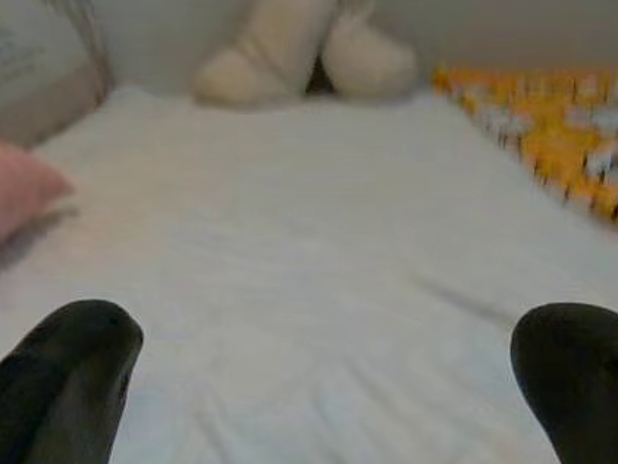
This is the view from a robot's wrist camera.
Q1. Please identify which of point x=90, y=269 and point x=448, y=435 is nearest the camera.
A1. Point x=448, y=435

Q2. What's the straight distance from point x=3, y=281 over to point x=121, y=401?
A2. 0.534m

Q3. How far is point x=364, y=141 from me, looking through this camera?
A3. 0.996m

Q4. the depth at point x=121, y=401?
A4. 0.097m

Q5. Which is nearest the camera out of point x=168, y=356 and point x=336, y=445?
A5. Point x=336, y=445

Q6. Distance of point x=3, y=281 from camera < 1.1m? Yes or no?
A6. Yes

